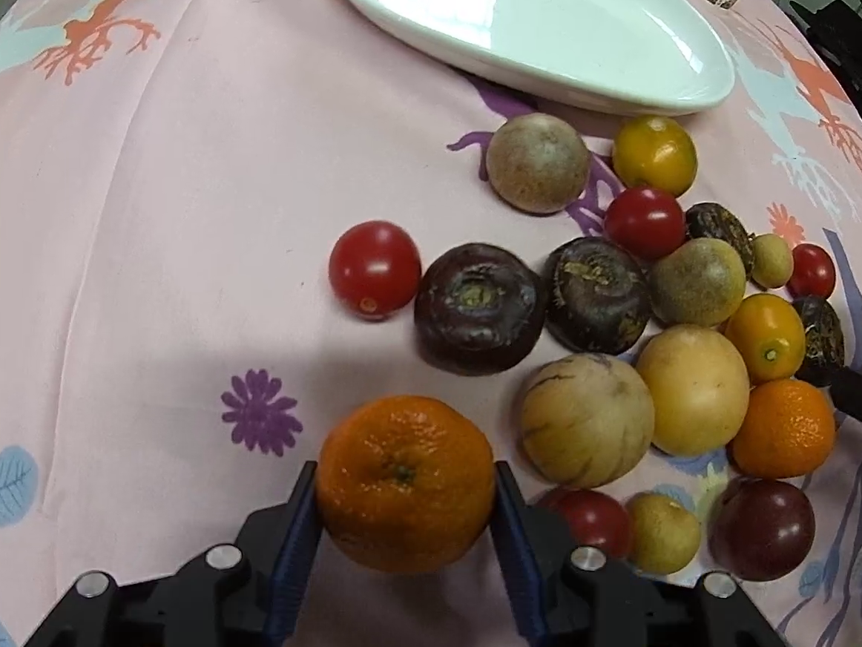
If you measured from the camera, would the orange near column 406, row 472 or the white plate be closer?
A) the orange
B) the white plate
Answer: A
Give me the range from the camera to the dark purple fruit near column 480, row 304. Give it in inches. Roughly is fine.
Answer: 5 inches
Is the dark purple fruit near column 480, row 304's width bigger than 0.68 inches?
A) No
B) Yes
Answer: B
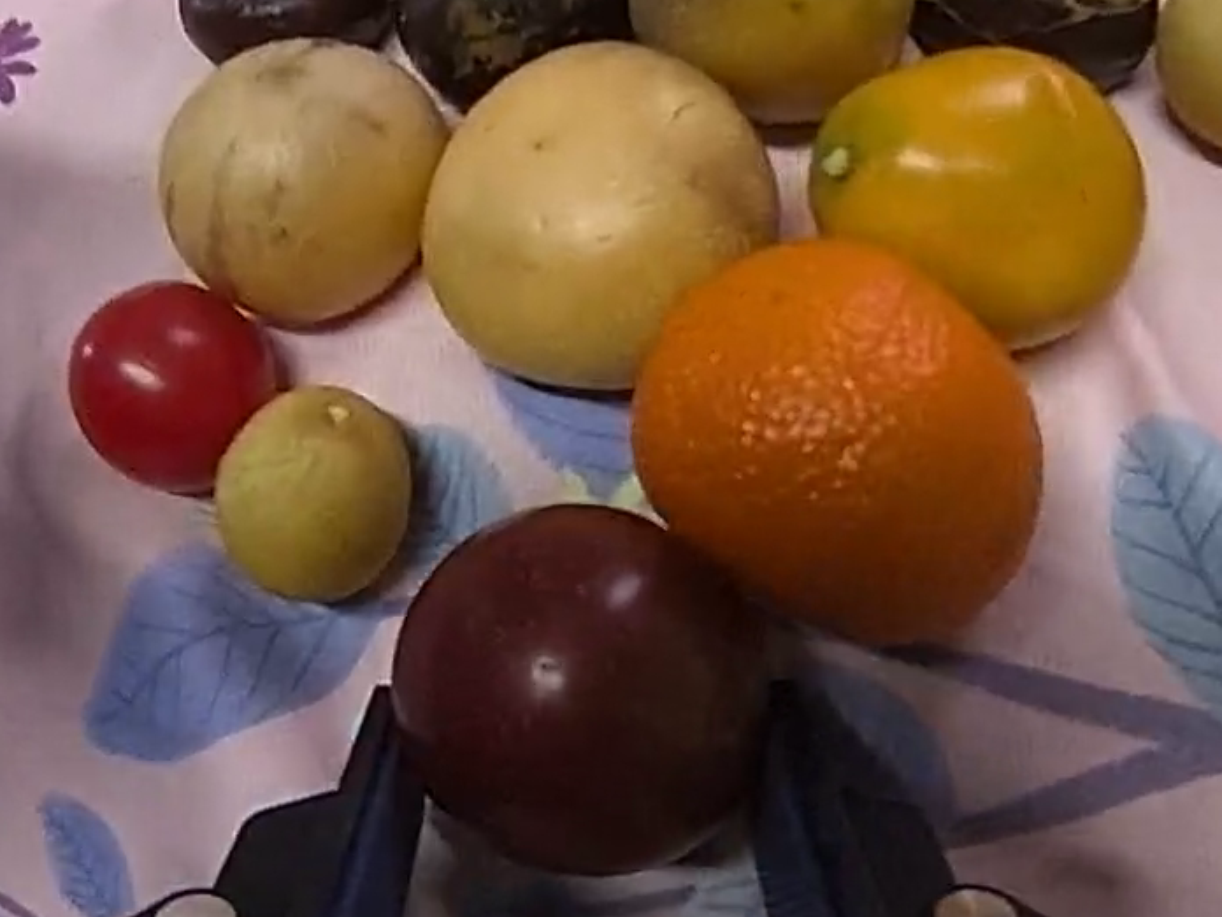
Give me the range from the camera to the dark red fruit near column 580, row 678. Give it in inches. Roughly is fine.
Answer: 4 inches
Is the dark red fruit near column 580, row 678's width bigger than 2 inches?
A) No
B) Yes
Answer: A
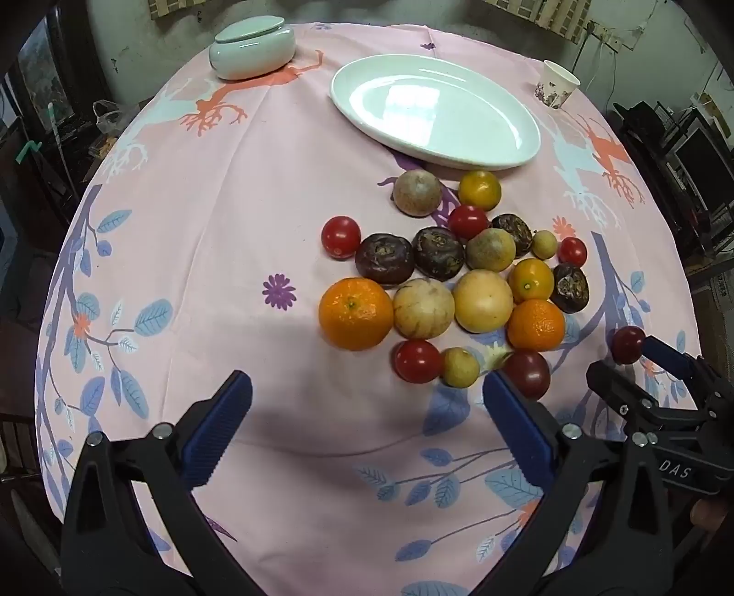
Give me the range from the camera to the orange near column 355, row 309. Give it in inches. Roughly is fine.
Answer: 6 inches
